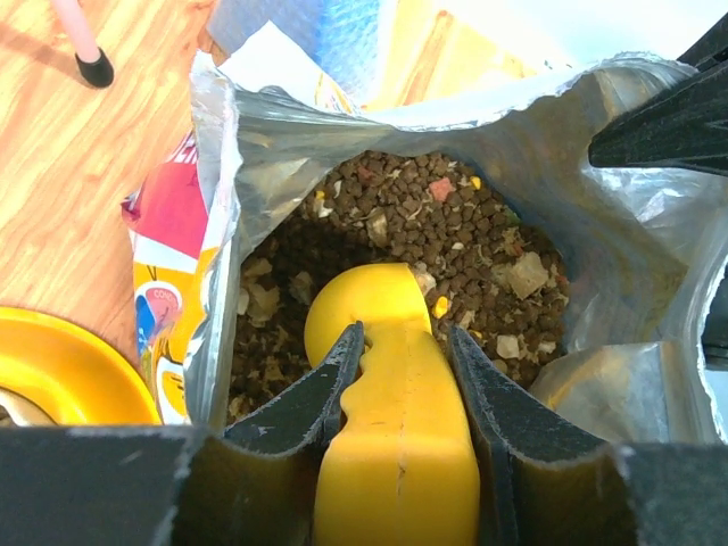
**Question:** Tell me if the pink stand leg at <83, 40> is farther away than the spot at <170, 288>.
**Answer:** Yep

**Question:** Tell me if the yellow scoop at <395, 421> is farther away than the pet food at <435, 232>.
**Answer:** Nope

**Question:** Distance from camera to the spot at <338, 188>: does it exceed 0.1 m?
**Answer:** Yep

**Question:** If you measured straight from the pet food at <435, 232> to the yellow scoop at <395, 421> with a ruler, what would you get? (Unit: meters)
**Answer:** 0.199 m

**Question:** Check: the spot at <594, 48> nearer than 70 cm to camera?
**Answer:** Yep

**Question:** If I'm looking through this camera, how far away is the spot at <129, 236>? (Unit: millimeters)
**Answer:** 360 mm

